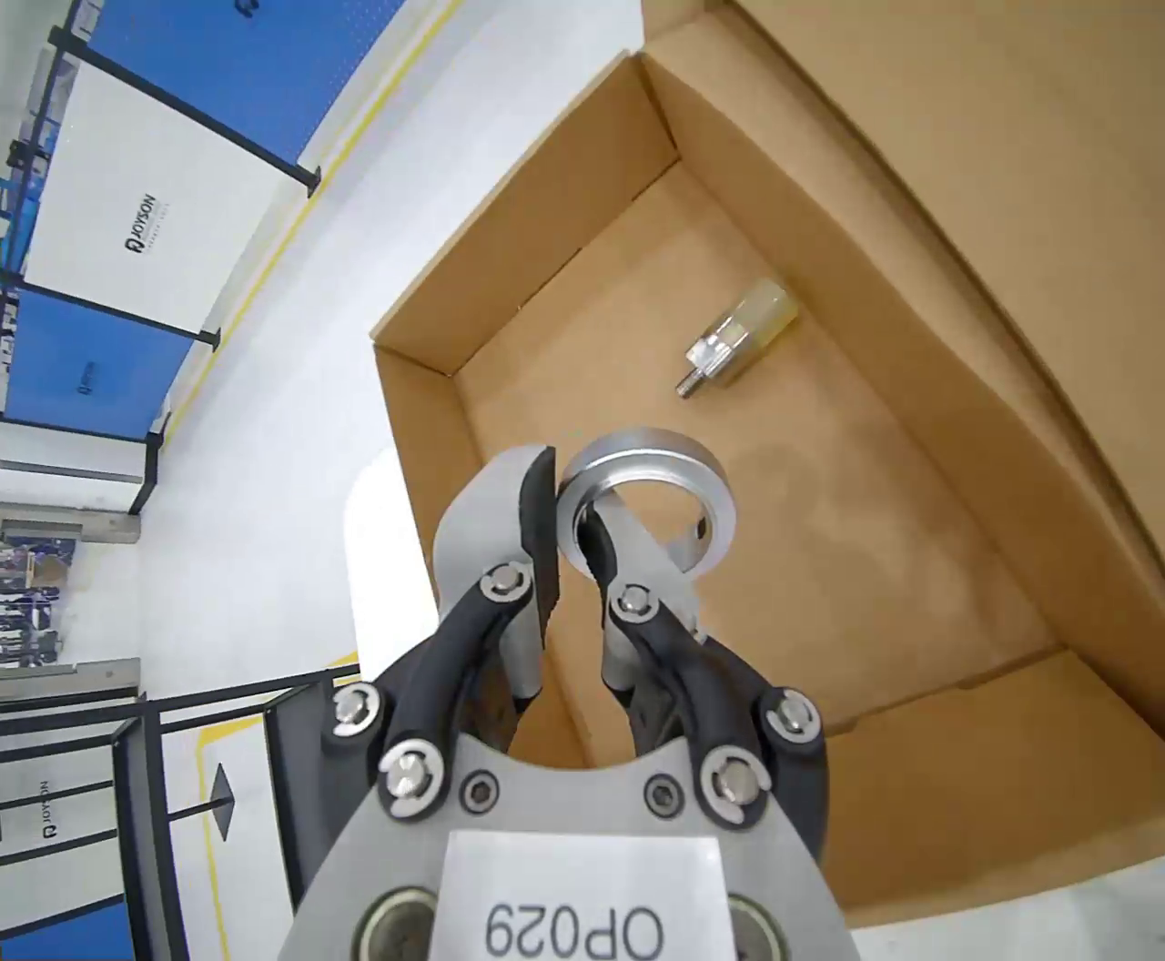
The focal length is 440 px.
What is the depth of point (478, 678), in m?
0.076
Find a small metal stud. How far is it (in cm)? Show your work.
Location: (739, 337)
Opposite edges: (713, 322), (750, 362)
Size in the image = √((750 - 713)² + (362 - 322)²) = 54 px
Actual size ≈ 2.4 cm
Distance from the camera = focal length · actual size / size in the image = 440 · 2.4 / 54 = 19.6 cm
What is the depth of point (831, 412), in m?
0.182
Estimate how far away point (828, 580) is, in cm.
17.5
